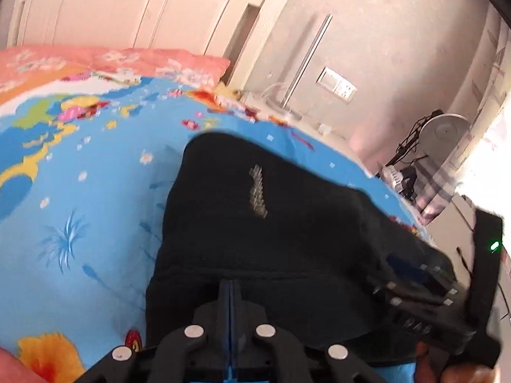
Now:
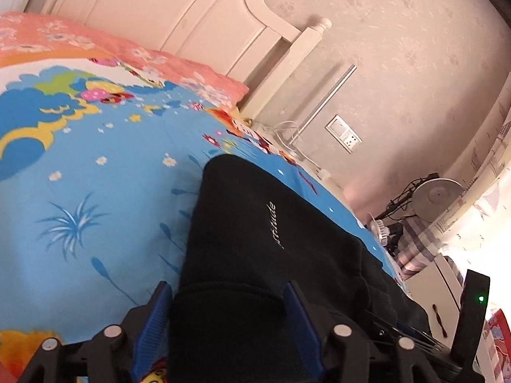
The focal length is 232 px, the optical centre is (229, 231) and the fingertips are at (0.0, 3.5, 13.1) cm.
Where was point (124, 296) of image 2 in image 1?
[112, 293]
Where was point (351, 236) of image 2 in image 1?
[351, 191]
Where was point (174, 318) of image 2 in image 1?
[148, 305]
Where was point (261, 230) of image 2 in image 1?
[241, 204]
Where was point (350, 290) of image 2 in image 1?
[350, 249]
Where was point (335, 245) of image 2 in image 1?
[332, 203]
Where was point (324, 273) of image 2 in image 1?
[319, 236]
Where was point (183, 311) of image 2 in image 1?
[155, 298]
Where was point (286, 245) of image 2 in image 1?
[274, 213]
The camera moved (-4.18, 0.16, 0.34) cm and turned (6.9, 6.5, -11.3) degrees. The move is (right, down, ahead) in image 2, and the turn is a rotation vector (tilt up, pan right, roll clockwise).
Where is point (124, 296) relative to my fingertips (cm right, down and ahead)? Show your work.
In image 1: (112, 293)
Lens distortion: too large to triangulate
Estimated depth ≈ 12.3 cm
Right of the camera ≈ -6.2 cm
Down from the camera ≈ 3.8 cm
From the fingertips = (right, down, depth) − fingertips = (-6.2, 3.8, 12.3) − (0.0, 3.5, 13.1) = (-6.2, 0.3, -0.8) cm
Between the fingers? no
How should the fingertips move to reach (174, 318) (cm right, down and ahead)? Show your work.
In image 1: (148, 305)
Lens distortion: too large to triangulate
Estimated depth ≈ 11.2 cm
Right of the camera ≈ -2.8 cm
Down from the camera ≈ 4.5 cm
From the fingertips = (right, down, depth) − fingertips = (-2.8, 4.5, 11.2) − (0.0, 3.5, 13.1) = (-2.8, 1.0, -1.9) cm
Between the fingers? maybe
